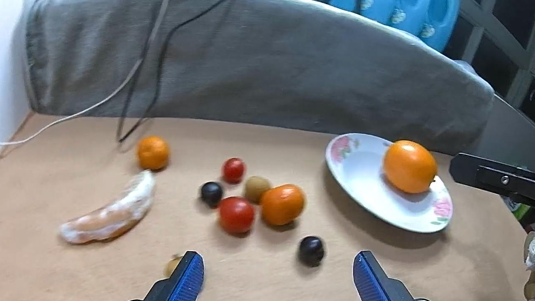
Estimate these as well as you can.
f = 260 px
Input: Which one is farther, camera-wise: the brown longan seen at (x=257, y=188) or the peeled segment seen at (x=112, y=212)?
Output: brown longan
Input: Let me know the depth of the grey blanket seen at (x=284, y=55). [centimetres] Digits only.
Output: 29.8
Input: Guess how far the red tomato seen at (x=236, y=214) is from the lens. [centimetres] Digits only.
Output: 20.8
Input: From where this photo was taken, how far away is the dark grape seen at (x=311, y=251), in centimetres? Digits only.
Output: 20.4
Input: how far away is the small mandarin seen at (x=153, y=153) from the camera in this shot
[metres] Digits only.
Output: 0.240
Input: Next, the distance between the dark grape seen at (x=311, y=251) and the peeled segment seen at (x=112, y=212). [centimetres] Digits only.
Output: 16.6
